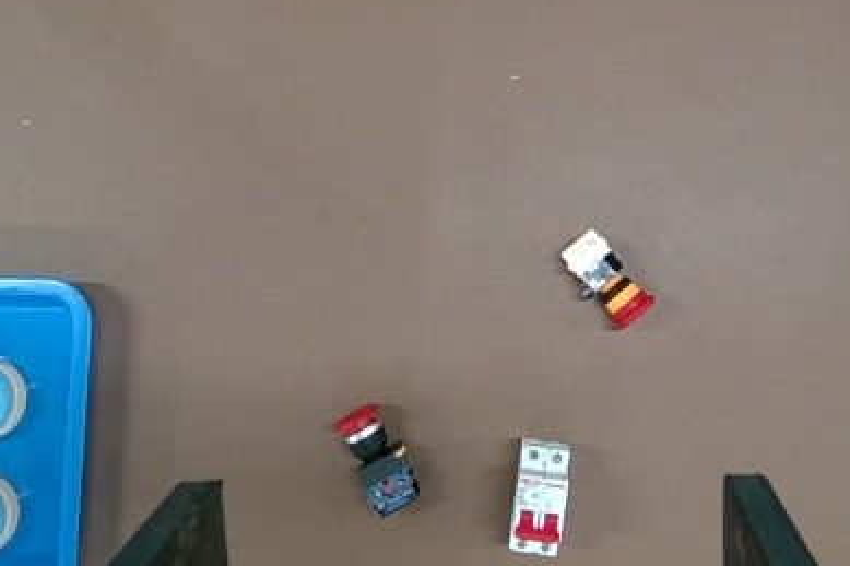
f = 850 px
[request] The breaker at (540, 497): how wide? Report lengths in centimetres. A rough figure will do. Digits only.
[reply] 4
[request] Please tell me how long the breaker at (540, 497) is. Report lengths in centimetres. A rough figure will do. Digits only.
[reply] 8
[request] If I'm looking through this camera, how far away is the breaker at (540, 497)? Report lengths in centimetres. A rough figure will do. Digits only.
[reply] 60
